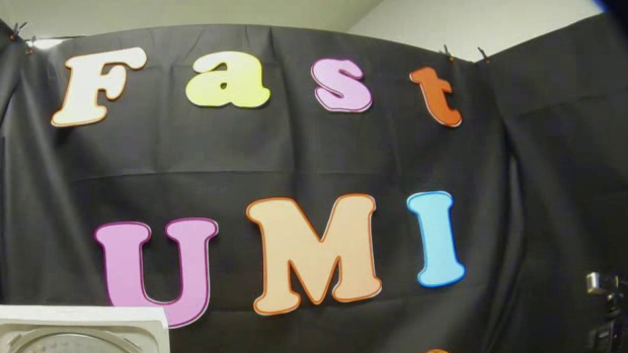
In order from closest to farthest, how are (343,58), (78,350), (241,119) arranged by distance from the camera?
(78,350)
(241,119)
(343,58)

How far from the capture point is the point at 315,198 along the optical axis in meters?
0.782

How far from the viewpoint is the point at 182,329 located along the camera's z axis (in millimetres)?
600

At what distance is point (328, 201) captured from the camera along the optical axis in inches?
31.09

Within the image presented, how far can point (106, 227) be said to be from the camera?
0.636 metres

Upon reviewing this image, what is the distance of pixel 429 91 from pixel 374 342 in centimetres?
89.1

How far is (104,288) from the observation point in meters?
0.603

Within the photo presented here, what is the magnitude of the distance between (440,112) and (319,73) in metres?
0.427

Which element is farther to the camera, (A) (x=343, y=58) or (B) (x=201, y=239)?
(A) (x=343, y=58)

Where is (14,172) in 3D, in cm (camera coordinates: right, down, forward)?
(-72.5, -4.8, 55.2)

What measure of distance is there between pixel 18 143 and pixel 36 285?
44.6 cm

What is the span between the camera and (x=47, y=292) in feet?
1.678

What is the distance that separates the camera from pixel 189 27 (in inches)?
36.24

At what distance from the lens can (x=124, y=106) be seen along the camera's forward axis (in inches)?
29.93

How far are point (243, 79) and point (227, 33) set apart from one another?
23.7cm

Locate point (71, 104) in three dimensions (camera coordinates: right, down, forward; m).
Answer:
(-0.662, -0.273, 0.722)

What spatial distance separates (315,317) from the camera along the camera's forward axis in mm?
701

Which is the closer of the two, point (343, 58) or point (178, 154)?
point (178, 154)

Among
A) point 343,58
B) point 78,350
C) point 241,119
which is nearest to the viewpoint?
point 78,350

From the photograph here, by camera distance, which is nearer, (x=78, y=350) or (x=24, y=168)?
(x=78, y=350)

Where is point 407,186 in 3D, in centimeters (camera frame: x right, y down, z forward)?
(26.6, 2.3, 88.8)

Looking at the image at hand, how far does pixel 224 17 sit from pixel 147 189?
157.4 centimetres

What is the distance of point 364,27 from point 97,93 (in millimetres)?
1746
